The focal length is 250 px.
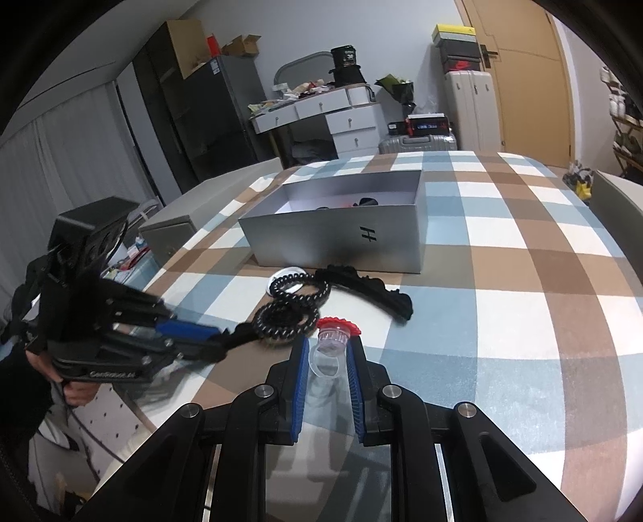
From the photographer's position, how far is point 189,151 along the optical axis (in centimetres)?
202.2

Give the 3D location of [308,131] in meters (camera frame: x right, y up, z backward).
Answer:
(-0.181, 1.340, -1.964)

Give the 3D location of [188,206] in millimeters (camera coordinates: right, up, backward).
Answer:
(-355, 185, -541)

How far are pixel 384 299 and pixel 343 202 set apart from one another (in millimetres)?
159

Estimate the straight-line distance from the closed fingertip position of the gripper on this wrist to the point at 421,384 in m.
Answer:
0.061

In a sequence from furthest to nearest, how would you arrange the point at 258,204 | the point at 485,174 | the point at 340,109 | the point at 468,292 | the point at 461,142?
the point at 340,109 > the point at 461,142 > the point at 485,174 > the point at 258,204 > the point at 468,292

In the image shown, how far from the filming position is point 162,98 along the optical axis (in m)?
1.640

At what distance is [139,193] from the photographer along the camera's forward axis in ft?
8.054

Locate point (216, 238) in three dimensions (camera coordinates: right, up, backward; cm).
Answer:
(-20.0, 7.2, -40.9)

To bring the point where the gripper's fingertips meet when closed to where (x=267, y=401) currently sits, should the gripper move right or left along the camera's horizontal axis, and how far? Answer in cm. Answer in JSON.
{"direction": "left", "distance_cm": 2.1}

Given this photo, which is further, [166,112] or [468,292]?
[166,112]

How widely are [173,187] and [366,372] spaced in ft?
10.753

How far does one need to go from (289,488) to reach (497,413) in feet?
0.403

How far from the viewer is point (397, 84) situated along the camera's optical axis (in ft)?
4.248

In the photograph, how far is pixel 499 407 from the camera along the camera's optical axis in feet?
0.332

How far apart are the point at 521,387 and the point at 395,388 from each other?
0.100m

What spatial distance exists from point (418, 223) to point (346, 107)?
5.384ft

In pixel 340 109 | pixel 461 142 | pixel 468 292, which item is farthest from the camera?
pixel 340 109

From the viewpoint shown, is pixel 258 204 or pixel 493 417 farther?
pixel 258 204

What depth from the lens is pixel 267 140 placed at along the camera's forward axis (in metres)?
1.887

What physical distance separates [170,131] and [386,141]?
7.453ft

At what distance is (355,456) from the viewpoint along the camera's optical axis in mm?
108

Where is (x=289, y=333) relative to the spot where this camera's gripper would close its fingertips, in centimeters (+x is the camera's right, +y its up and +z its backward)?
(-3.0, -0.4, -4.9)

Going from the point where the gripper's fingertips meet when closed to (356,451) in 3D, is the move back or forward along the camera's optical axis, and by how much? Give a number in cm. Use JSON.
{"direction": "back", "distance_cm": 1.9}

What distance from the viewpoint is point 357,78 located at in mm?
1279

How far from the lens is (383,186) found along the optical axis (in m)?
0.259

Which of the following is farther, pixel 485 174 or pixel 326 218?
pixel 485 174
